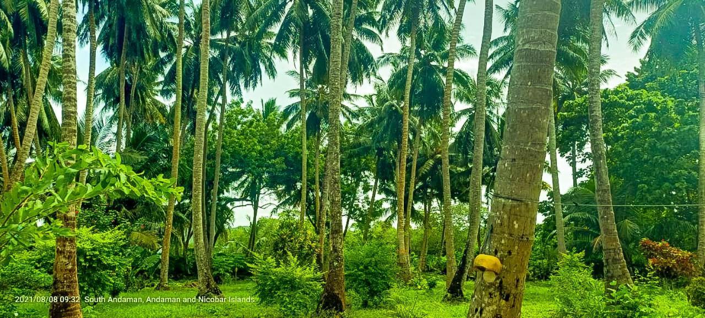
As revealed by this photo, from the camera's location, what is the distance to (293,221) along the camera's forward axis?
59.1 ft

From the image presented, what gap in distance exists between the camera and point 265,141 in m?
25.8

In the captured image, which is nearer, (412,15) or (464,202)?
(412,15)

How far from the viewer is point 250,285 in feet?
62.2

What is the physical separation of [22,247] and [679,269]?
59.0ft

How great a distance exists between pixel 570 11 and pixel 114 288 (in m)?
15.3

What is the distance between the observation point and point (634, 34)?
62.5 feet

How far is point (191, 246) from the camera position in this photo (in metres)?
31.8

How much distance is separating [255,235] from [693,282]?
24990 millimetres

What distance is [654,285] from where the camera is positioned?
8.94 meters

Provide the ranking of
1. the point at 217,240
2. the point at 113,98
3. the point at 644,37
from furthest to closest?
1. the point at 217,240
2. the point at 113,98
3. the point at 644,37

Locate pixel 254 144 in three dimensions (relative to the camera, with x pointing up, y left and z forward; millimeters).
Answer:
(734, 4915, 24750)

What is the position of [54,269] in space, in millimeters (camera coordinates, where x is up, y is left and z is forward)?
(-1789, 4832, 7977)

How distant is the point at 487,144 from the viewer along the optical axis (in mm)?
28953

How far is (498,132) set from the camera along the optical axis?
2894cm

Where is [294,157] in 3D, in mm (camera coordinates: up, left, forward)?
(104, 3126, 26484)

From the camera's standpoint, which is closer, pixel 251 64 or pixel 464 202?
pixel 251 64

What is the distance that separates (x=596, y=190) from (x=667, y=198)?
35.4 feet

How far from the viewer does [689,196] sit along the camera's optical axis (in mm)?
18891

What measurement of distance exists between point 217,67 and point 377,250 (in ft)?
45.7

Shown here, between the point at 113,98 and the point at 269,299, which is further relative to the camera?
the point at 113,98

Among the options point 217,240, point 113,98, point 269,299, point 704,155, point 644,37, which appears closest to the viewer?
point 269,299

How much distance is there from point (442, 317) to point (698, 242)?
1206cm
